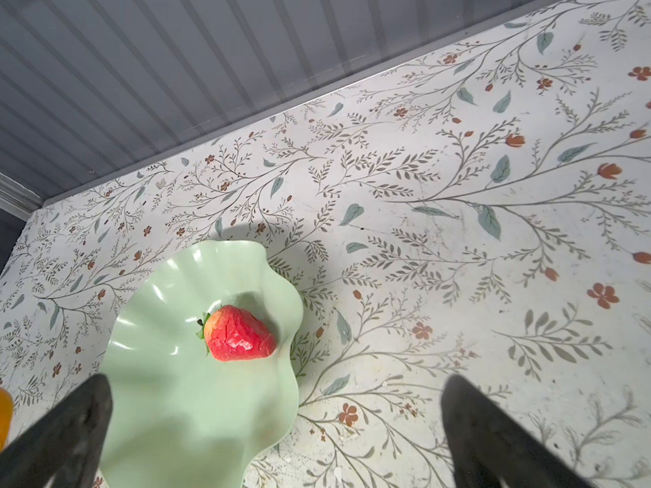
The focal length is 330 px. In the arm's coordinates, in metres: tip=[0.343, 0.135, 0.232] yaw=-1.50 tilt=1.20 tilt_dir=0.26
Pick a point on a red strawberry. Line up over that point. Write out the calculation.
Red strawberry: at (236, 336)
Going straight down, the gripper lands at: (405, 453)
Gap right in the image ≈ -0.121 m
Gap up in the image ≈ 0.085 m
Image right, in the arm's axes = (cos(yaw), sin(yaw)) = (cos(-1.50), sin(-1.50)) = (0.071, -0.997)
Image up, in the arm's axes = (-sin(yaw), cos(yaw)) = (0.997, 0.071)
Move = gap right * image right + gap up * image up = -0.121 * (0.071, -0.997) + 0.085 * (0.997, 0.071) = (0.076, 0.127) m
Goal = tip + move = (0.343, 0.135) + (0.076, 0.127) = (0.419, 0.262) m
Length of the move = sqrt(0.076^2 + 0.127^2) = 0.148 m
Lined up before moving (within 0.02 m)? 0.148 >= 0.02, so no
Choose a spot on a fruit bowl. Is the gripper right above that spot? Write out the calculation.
Fruit bowl: at (200, 412)
Going straight down, the gripper lands at: (405, 453)
Gap right in the image ≈ -0.191 m
Gap up in the image ≈ 0.040 m
Image right, in the arm's axes = (cos(yaw), sin(yaw)) = (cos(-1.50), sin(-1.50)) = (0.071, -0.997)
Image up, in the arm's axes = (-sin(yaw), cos(yaw)) = (0.997, 0.071)
Move = gap right * image right + gap up * image up = -0.191 * (0.071, -0.997) + 0.040 * (0.997, 0.071) = (0.026, 0.193) m
Goal = tip + move = (0.343, 0.135) + (0.026, 0.193) = (0.369, 0.328) m
Length of the move = sqrt(0.026^2 + 0.193^2) = 0.195 m
Lined up (within 0.02 m)? 0.195 >= 0.02, so no
